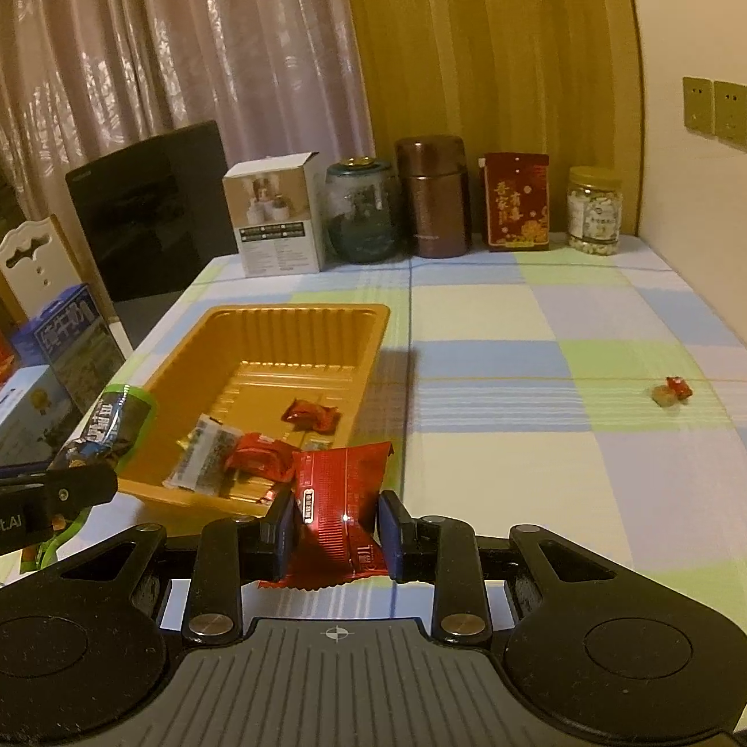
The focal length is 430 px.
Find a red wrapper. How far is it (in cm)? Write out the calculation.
Pixel: (338, 483)
Opposite edges: (324, 587), (329, 449)
Size in pixels = √((329 - 324)² + (587 - 449)²) = 138 px
Real size ≈ 4.6 cm
Depth = focal length × real size / size in pixels = 430 × 4.6 / 138 = 14.3 cm
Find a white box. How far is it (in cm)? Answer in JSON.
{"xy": [272, 195], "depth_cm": 59.5}
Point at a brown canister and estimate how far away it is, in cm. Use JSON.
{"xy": [431, 162], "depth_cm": 56.2}
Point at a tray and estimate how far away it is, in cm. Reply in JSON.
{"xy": [246, 361], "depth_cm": 49.9}
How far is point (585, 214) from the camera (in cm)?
56.1
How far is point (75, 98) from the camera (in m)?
1.233
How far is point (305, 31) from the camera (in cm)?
106.0
